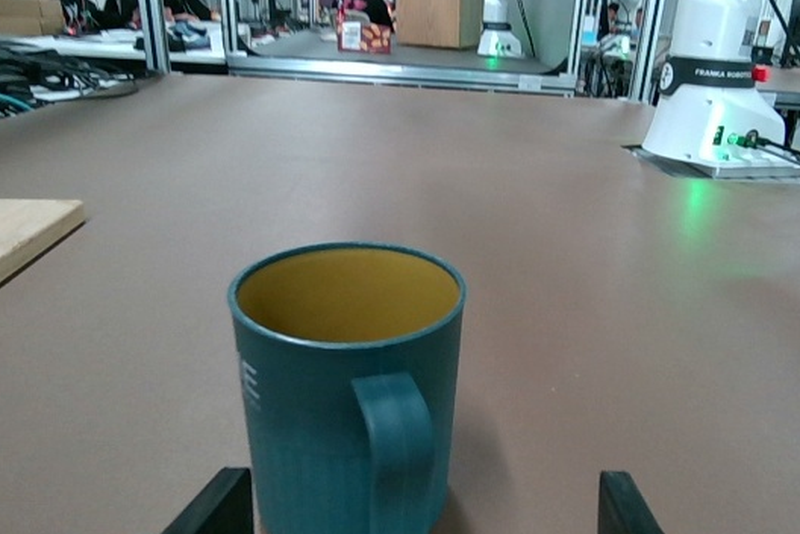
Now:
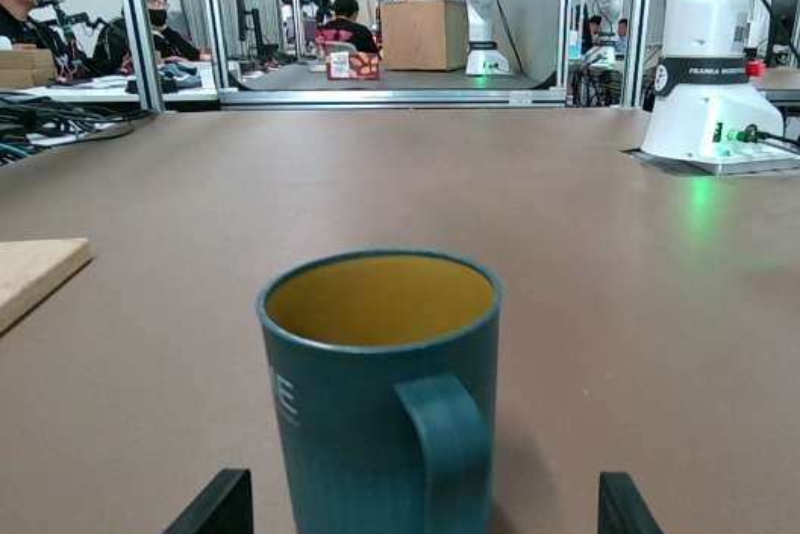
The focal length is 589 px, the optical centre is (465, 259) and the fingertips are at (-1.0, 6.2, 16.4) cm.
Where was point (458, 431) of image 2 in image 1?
[405, 428]
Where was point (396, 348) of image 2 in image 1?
[355, 345]
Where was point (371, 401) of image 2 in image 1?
[329, 393]
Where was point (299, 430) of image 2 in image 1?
[261, 414]
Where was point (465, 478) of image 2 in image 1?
[409, 472]
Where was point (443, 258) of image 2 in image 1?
[415, 255]
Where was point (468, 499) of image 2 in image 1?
[412, 492]
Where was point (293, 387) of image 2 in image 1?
[256, 374]
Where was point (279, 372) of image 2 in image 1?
[245, 358]
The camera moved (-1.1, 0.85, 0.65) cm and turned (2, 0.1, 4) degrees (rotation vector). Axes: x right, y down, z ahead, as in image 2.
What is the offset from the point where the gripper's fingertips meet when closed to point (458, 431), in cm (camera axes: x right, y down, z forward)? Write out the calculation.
Same point in image 1: (405, 428)
Lens distortion: small
With the camera's turn undone = (405, 428) rotated by (-2, -0.1, -4) degrees = (416, 454)
Disparity in x = 416 - 458 = -42 px
Pixels from centre = 416 - 465 = -49 px
Depth = (focal length * move right - pixels from centre * move ahead) / disparity = (589 * (-1.1) - (-49) * 0.65) / (-42) = (-647.9 - (-31.85)) / (-42) = -616.05 / (-42) = 14.7 cm
Right of the camera = (x - centre x) * depth / focal length = (458 - 465) * 14.7 / 589 = -0.2 cm
Down from the camera = (y - centre y) * depth / focal length = (431 - 259) * 14.7 / 589 = 4.3 cm
From the fingertips = (right, down, depth) - fingertips = (-0.2, 4.3, 14.7) - (-1.0, 6.2, 16.4) = (0.8, -1.9, -1.7) cm
Between the fingers? no
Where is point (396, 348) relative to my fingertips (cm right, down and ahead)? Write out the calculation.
Same point in image 1: (355, 345)
Lens distortion: small
With the camera's turn undone = (355, 345) rotated by (-2, -0.1, -4) degrees = (360, 374)
Disparity in x = 360 - 396 = -36 px
Pixels from centre = 360 - 465 = -105 px
Depth = (focal length * move right - pixels from centre * move ahead) / disparity = (589 * (-1.1) - (-105) * 0.65) / (-36) = (-647.9 - (-68.25)) / (-36) = -579.65 / (-36) = 16.1 cm
Right of the camera = (x - centre x) * depth / focal length = (396 - 465) * 16.1 / 589 = -1.9 cm
Down from the camera = (y - centre y) * depth / focal length = (348 - 259) * 16.1 / 589 = 2.4 cm
From the fingertips = (right, down, depth) - fingertips = (-1.9, 2.4, 16.1) - (-1.0, 6.2, 16.4) = (-0.9, -3.8, -0.3) cm
Between the fingers? no
